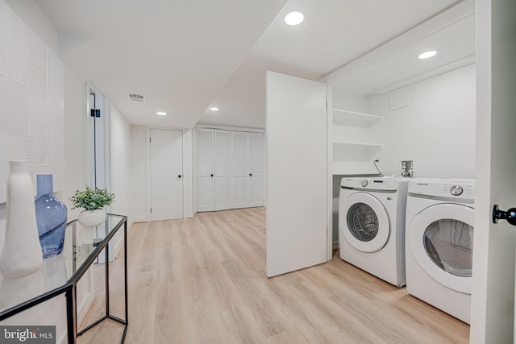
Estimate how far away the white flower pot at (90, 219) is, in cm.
114.6
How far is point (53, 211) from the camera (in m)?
0.853
